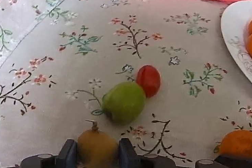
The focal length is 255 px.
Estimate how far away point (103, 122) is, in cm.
19.0
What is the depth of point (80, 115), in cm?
19.4
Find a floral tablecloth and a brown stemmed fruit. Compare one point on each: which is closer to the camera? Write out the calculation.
Floral tablecloth: at (18, 52), depth: about 23.5 cm
Brown stemmed fruit: at (97, 148), depth: about 14.7 cm
Comparison: 14.7 < 23.5
Answer: brown stemmed fruit
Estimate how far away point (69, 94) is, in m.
0.205
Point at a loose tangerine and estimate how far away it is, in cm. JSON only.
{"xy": [239, 144], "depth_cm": 15.0}
